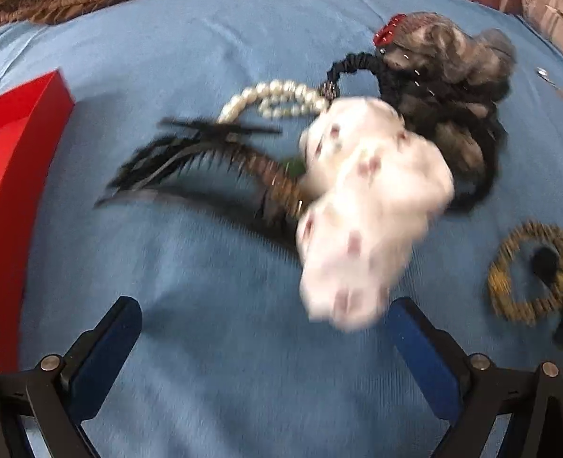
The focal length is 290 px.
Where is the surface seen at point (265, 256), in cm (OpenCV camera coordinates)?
(-0.8, 1.4, 15.0)

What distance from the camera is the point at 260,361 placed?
0.125 metres

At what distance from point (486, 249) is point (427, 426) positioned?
0.373 ft

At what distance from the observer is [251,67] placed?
223 millimetres

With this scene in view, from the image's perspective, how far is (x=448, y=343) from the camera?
0.254ft

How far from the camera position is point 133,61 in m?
0.231

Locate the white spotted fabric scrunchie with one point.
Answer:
(368,209)

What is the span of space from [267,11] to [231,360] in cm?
36.5

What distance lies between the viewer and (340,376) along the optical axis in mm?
123

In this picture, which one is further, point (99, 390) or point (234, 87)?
point (234, 87)

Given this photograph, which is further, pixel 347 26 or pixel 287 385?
pixel 347 26

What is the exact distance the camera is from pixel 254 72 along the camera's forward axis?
0.719 ft

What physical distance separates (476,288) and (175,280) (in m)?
0.172

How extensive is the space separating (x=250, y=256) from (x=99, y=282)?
0.283 feet

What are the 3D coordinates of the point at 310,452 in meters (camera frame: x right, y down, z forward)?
(0.015, 0.103, 0.105)

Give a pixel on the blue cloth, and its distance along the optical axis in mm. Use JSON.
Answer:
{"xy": [220, 38], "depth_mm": 249}

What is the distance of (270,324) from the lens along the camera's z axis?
134 millimetres

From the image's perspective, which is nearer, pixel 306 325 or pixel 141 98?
pixel 306 325

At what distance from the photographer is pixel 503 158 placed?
19.2 centimetres
